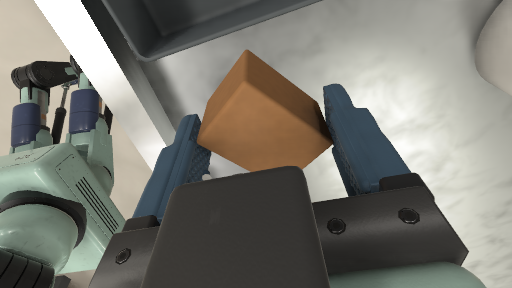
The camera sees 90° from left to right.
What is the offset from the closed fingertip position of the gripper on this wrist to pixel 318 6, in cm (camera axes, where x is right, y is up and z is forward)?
(6.2, 13.1, 11.3)

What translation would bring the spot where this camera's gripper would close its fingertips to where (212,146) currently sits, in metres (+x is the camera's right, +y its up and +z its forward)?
(-0.027, -0.017, -0.021)

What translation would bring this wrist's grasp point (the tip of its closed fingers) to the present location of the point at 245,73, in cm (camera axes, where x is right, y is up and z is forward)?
(-0.9, 1.8, -3.7)

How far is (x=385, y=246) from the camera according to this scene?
0.194ft

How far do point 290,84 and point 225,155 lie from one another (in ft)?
0.193

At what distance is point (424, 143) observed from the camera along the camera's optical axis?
39.0 centimetres

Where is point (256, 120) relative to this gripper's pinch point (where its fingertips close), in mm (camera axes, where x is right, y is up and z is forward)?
(-4, -4, -31)

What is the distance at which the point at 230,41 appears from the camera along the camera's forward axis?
11.51 inches

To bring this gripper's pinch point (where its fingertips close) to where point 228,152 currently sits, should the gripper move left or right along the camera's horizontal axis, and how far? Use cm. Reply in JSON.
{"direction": "left", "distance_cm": 1.9}

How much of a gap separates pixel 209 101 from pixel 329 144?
0.255 feet

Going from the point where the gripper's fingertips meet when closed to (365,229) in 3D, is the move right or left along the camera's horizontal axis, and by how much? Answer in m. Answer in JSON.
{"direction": "right", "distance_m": 0.023}

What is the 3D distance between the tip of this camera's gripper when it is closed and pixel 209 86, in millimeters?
191

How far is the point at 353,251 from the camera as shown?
60mm

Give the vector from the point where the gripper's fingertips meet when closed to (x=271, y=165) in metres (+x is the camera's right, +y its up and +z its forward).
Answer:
(0.005, -0.028, -0.012)

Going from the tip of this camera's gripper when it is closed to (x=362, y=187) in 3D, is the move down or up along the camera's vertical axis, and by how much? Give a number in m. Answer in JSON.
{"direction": "down", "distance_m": 0.030}

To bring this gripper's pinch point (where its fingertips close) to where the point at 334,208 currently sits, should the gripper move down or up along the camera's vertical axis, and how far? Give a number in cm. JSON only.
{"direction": "down", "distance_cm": 3.3}

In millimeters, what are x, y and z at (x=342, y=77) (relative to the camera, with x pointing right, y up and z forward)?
(109, 84, 321)

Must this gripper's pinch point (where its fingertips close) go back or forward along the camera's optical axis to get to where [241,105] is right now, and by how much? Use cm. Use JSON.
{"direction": "back", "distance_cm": 3.7}

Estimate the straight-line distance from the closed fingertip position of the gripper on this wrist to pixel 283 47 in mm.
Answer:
172

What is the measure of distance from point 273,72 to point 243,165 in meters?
0.057
